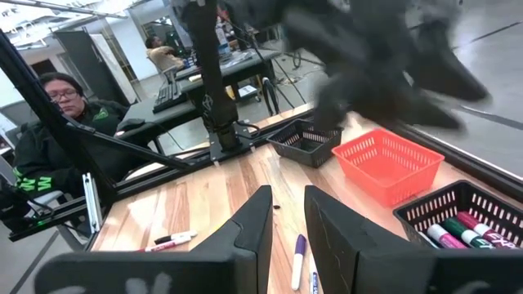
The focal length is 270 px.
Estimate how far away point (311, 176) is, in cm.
55.4
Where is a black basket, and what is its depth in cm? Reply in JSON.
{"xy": [460, 197], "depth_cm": 35.7}
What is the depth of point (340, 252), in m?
0.07
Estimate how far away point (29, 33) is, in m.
3.79
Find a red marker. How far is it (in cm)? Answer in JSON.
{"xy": [482, 229], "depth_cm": 32.5}
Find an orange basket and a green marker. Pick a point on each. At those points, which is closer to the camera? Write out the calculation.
Orange basket: pixel (389, 166), depth ≈ 50.5 cm
Green marker: pixel (454, 227), depth ≈ 34.2 cm
Depths: 34.2 < 50.5
Answer: green marker
